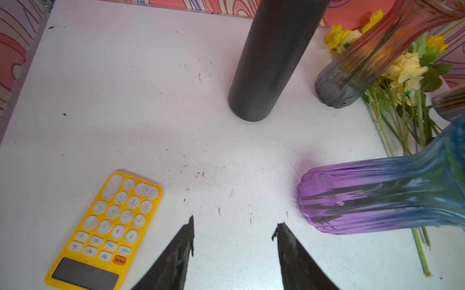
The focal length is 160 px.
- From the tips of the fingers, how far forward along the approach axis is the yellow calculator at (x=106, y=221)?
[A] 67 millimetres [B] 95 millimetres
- B
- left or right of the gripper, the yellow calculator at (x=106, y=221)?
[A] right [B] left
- B
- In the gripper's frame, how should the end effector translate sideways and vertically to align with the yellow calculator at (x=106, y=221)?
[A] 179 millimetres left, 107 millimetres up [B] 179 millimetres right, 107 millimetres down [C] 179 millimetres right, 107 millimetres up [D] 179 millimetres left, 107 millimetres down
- D
